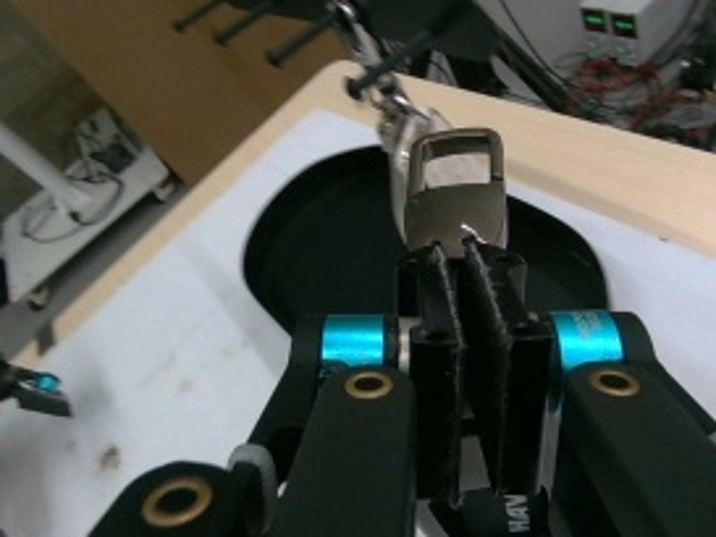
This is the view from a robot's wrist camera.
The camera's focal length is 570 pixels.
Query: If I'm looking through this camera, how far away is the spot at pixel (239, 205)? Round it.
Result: I'd say 22 in.
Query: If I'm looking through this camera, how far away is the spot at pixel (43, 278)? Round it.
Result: I'd say 76 in.
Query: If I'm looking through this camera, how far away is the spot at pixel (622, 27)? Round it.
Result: I'd say 50 in.
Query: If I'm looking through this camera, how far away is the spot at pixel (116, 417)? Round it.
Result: I'd say 18 in.
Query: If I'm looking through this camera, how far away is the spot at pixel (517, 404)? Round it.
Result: I'd say 3 in.
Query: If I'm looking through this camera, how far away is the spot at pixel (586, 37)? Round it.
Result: I'd say 57 in.
